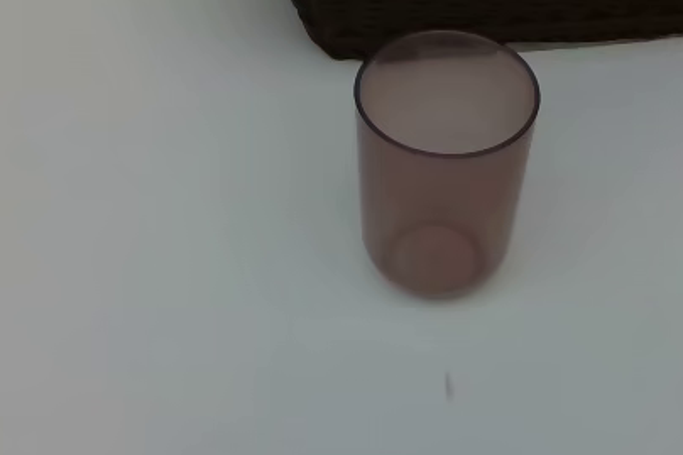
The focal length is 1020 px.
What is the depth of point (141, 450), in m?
0.385
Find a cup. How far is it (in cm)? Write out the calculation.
Position in the image: (447, 102)
Edges: (448, 31), (448, 295)
Apparent size = 295 - 31 = 264 px
True size ≈ 10.6 cm
Distance = focal length × true size / apparent size = 1020 × 10.6 / 264 = 41.0 cm
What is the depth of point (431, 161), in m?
0.353
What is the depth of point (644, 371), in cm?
41.8
